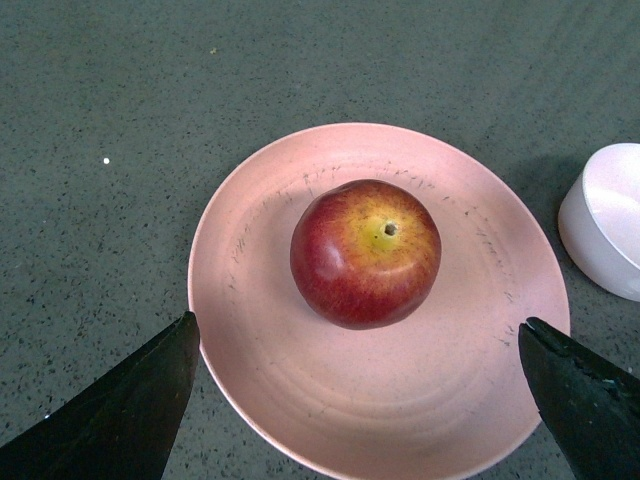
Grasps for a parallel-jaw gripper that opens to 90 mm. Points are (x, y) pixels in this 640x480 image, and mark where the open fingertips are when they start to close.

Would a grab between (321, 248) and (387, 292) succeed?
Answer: No

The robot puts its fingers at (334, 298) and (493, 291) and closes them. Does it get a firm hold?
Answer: No

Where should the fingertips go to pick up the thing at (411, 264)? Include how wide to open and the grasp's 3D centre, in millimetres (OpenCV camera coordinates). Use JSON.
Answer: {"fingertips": [[283, 226], [441, 295]], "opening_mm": 90, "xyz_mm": [22, 8, 211]}

